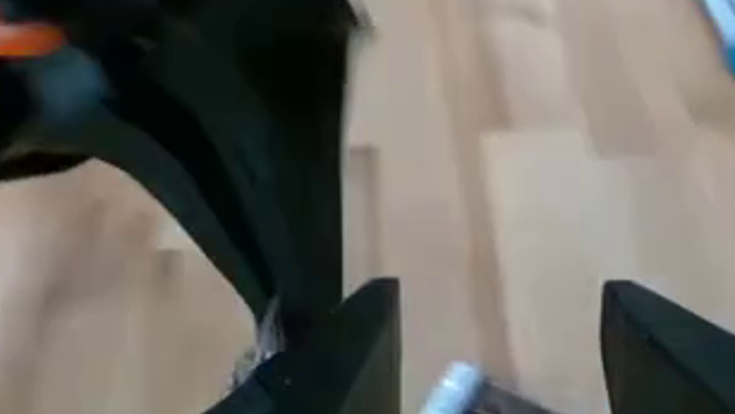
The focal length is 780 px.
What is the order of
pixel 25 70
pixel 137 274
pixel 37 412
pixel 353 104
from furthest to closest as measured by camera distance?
pixel 353 104 → pixel 137 274 → pixel 37 412 → pixel 25 70

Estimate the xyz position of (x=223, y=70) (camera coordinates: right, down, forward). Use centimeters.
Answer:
(-3.1, -3.0, 17.3)

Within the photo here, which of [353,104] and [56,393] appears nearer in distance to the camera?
[56,393]

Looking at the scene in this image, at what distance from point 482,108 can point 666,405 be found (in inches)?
10.19

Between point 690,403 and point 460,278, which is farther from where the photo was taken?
point 460,278

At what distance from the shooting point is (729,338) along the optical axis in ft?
0.27

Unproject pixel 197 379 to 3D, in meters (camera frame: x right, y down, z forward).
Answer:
(-0.057, 0.058, 0.272)

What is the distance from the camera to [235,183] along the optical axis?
7.26 inches

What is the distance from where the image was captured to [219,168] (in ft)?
0.61

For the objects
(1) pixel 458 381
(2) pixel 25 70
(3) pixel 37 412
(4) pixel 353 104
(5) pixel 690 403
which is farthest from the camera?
(4) pixel 353 104

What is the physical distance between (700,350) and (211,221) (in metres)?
0.13

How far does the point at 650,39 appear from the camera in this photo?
1.127 ft

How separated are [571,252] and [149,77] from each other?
0.543 ft

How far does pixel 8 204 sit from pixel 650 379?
0.31 meters

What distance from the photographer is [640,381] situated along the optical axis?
89 mm

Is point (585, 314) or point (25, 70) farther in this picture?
point (585, 314)

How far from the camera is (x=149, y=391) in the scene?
0.891ft

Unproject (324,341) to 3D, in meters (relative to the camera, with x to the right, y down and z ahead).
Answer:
(-0.004, 0.014, 0.085)

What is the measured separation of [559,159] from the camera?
12.12 inches

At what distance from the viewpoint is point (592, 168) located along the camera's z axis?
303 millimetres

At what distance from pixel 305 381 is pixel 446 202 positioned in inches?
9.15

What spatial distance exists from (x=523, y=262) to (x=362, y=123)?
9.9 cm

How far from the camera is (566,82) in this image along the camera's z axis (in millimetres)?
335
